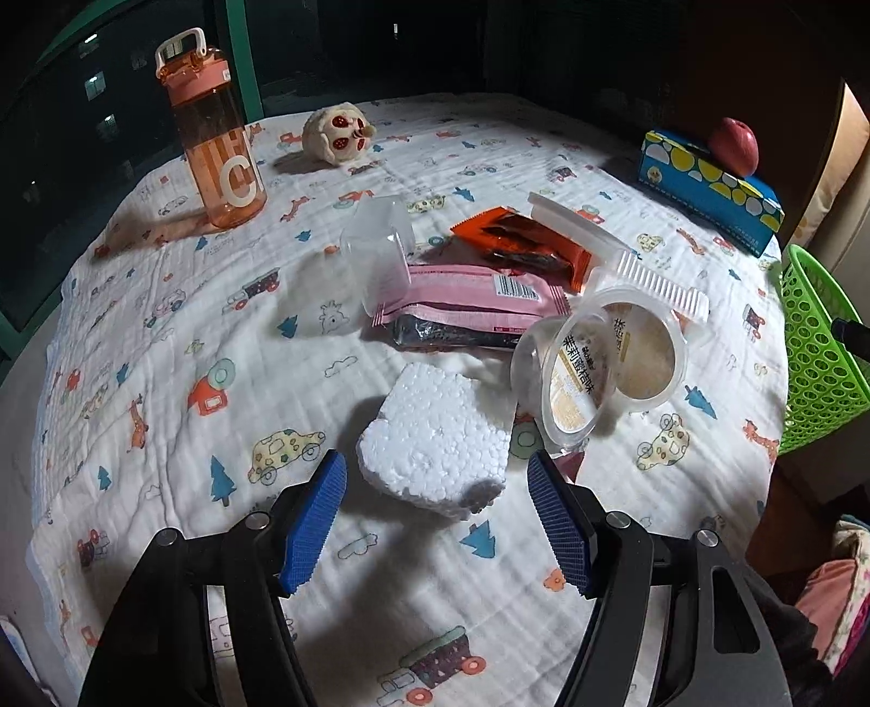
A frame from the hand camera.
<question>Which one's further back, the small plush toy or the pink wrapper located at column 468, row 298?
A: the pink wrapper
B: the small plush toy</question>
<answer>B</answer>
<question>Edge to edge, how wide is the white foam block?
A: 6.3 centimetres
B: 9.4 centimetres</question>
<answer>A</answer>
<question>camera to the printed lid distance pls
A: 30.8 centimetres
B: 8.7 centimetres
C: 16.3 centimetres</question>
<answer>C</answer>
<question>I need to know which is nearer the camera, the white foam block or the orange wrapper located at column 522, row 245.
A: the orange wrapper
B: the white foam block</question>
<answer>B</answer>
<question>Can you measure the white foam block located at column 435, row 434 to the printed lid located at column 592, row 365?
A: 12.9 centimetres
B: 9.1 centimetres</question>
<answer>B</answer>
